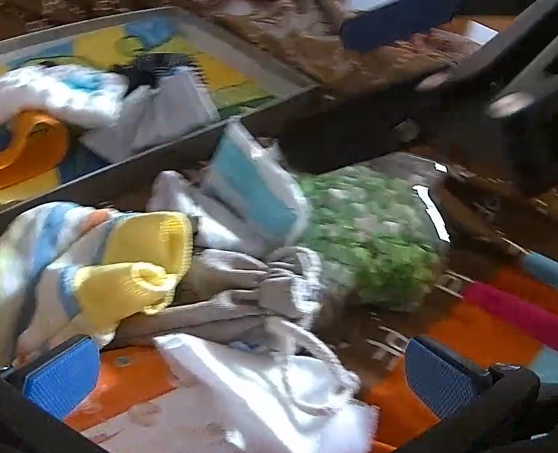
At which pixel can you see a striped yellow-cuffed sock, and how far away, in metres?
[95,276], 0.199 metres

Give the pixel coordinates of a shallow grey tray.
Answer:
(145,171)

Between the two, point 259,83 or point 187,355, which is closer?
point 187,355

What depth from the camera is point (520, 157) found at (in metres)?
0.084

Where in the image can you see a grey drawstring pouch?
[247, 295]

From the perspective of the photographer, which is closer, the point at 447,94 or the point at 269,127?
the point at 447,94

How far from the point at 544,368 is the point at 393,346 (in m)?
0.122

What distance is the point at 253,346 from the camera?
22.1 cm

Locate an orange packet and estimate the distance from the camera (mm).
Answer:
(133, 391), 194 mm

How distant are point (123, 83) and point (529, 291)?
403 mm

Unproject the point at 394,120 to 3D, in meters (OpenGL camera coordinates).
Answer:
(0.028, 0.026, -0.112)

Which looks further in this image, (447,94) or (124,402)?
(124,402)

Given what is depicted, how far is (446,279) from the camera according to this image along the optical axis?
0.359 meters

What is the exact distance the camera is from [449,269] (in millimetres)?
368

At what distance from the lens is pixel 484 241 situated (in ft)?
1.209

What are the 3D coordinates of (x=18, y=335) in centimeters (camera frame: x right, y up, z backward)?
(-13.0, -5.5, -21.0)

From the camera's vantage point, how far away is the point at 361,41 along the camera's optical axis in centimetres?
21.0

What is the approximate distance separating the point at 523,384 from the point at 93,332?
0.173 m

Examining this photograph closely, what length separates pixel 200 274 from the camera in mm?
237

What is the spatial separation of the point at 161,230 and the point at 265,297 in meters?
0.063

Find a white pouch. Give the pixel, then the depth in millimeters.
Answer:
(285, 397), 205 millimeters

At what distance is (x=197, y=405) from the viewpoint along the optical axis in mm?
196
